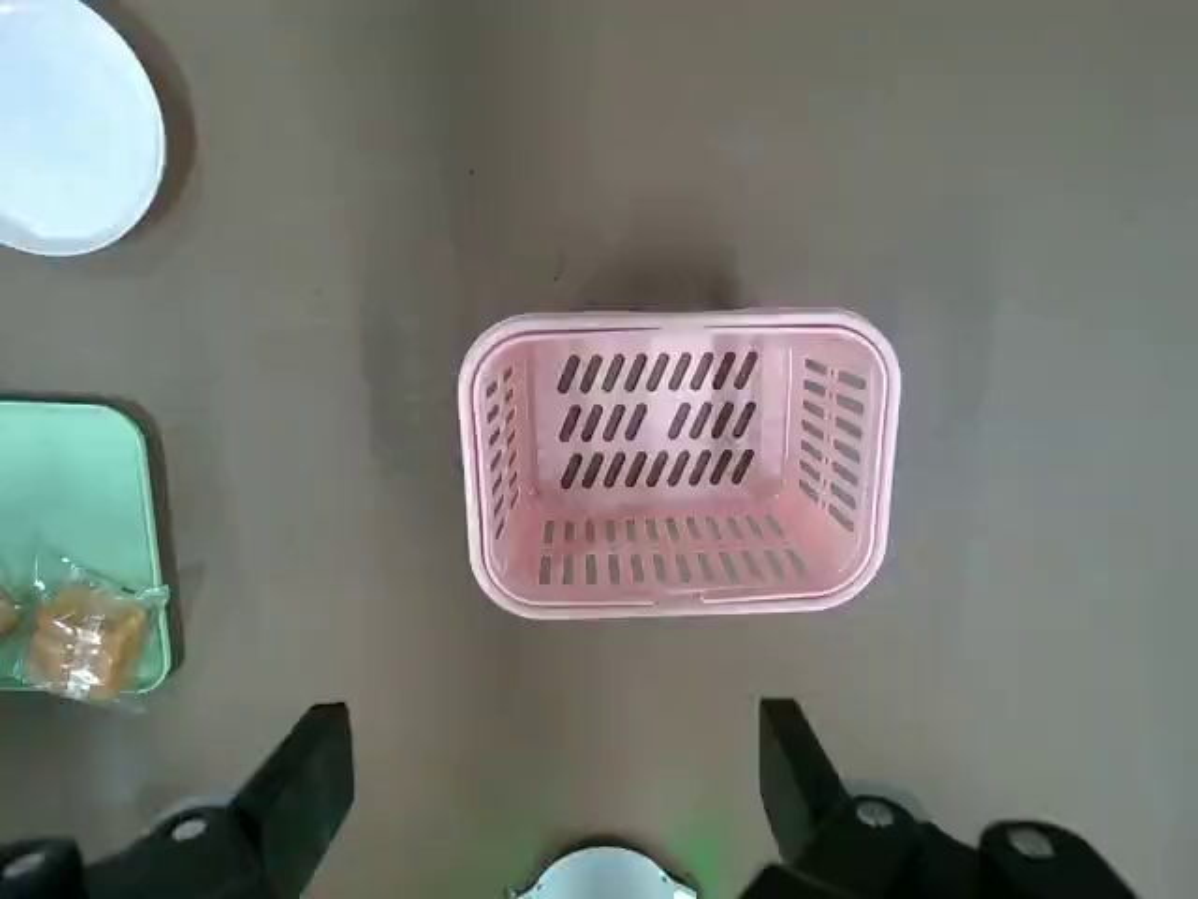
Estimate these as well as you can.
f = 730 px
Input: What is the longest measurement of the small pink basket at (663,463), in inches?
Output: 10.8 inches
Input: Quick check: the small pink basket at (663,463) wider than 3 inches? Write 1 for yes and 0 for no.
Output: 1
